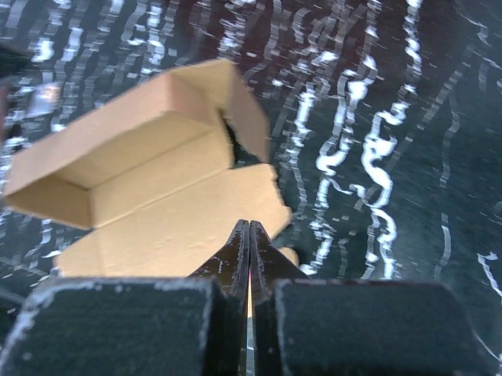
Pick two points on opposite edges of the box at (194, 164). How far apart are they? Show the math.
Physical span ≈ 22.9 cm
Endpoints: (65, 223), (268, 131)
Span in the image = √((268 − 65)² + (223 − 131)²) = 223 px
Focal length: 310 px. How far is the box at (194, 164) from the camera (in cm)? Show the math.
Distance = focal length × physical span ÷ span in the image = 310 × 22.9 ÷ 223 = 31.8 cm
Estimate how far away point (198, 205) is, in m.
0.31
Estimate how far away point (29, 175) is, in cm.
25.6
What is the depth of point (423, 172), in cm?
26.0
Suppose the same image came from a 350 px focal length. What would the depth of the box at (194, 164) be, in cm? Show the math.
Distance = focal length × physical span ÷ span in the image = 350 × 22.9 ÷ 223 = 35.9 cm
